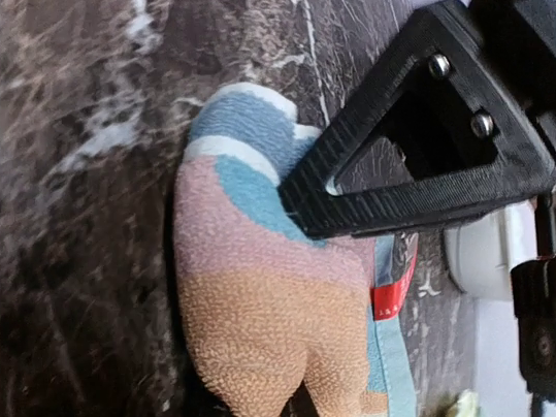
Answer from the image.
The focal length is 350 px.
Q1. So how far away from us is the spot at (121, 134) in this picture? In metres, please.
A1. In camera coordinates, the spot at (121, 134) has a depth of 0.093 metres.

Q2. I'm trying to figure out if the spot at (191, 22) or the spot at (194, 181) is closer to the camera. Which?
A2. Between the spot at (191, 22) and the spot at (194, 181), the lens is nearest to the spot at (194, 181).

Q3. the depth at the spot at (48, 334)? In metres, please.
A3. The depth at the spot at (48, 334) is 0.069 metres.

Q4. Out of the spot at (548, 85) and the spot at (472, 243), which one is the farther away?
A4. Measured from the camera, the farther of the spot at (548, 85) and the spot at (472, 243) is the spot at (472, 243).

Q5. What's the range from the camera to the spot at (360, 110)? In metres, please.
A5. The spot at (360, 110) appears at a camera distance of 0.095 metres.

